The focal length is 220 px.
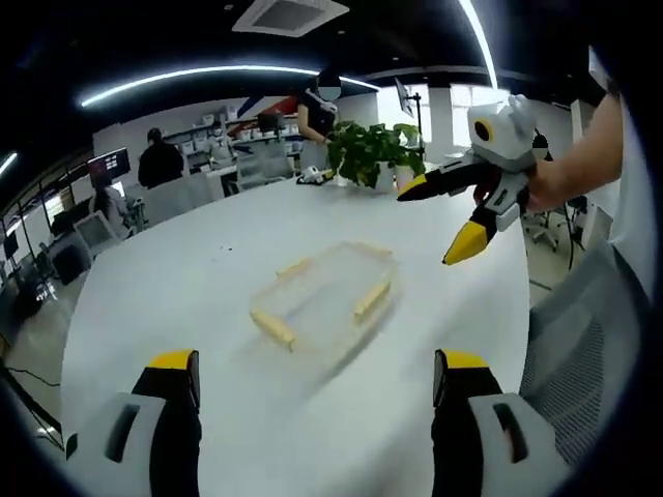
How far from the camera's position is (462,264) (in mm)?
357

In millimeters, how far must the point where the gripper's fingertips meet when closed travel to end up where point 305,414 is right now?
117

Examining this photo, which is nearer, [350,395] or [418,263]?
[350,395]

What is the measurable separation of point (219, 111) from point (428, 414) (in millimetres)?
5035

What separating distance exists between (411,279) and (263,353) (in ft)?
0.821

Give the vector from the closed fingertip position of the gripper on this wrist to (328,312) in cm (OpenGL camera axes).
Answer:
(0.5, -3.4, -17.0)

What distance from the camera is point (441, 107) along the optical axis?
12.327 feet

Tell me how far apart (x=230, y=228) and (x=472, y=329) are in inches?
25.52

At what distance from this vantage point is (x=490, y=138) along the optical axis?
6.37 inches

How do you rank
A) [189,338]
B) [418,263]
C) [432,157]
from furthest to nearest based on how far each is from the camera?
[432,157]
[418,263]
[189,338]

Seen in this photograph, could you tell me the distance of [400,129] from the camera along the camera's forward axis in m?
0.690

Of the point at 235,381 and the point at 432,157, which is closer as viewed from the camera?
the point at 235,381

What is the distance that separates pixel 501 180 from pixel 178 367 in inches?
11.82

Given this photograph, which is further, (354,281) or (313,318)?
(354,281)

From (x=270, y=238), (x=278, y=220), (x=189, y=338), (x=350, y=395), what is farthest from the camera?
(x=278, y=220)

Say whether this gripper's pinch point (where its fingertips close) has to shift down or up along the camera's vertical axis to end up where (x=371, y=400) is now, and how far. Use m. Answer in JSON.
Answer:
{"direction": "down", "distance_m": 0.096}

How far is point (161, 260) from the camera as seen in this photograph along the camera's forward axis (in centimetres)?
48.0

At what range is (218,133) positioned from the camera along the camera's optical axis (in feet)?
11.729

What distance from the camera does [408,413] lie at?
0.155m

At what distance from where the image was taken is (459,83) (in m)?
3.164

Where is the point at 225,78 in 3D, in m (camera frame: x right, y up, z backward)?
(-2.058, 3.475, -3.038)

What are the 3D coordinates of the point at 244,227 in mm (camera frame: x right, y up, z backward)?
(-243, 69, -616)

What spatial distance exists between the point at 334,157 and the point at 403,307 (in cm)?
63.9

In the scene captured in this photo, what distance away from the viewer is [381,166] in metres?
0.719

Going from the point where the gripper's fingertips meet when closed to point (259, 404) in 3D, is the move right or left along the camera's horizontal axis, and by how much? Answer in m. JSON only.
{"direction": "left", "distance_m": 0.067}

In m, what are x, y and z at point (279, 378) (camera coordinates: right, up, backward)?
(-0.052, -0.139, -0.206)

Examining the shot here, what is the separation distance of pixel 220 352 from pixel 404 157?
76.0 centimetres
